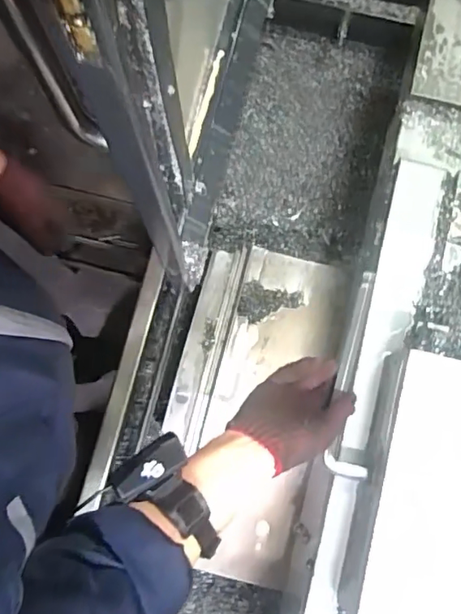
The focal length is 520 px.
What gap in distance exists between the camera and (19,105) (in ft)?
2.899

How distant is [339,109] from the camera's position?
1.136 m

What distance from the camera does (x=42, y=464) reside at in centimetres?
38.3

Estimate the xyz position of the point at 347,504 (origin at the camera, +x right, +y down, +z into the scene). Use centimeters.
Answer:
(14.2, 24.0, 63.2)

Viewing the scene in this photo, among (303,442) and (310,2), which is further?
(310,2)

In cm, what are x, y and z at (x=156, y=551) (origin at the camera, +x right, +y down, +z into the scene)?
(-6.0, 19.7, 42.2)

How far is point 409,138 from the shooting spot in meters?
0.776

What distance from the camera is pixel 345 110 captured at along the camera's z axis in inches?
44.71

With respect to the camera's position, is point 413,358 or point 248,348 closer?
point 413,358

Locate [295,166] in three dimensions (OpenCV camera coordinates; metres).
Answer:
(0.136, -0.296, 1.106)

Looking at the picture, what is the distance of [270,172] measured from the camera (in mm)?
1102

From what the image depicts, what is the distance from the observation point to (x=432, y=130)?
0.771m

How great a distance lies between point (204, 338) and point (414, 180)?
0.399 meters

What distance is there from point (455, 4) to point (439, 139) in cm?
24.1

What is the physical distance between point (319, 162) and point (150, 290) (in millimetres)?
548

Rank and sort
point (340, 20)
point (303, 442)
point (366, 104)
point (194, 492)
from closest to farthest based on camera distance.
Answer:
point (194, 492) < point (303, 442) < point (340, 20) < point (366, 104)

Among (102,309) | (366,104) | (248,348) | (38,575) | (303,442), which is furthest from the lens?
(102,309)

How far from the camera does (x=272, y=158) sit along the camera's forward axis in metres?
1.107

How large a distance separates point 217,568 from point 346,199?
74.4cm

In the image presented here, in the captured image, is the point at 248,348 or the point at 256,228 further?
the point at 256,228

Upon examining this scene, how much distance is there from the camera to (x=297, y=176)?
1.103 metres

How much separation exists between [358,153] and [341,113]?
0.102 meters

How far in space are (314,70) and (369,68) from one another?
0.121 m
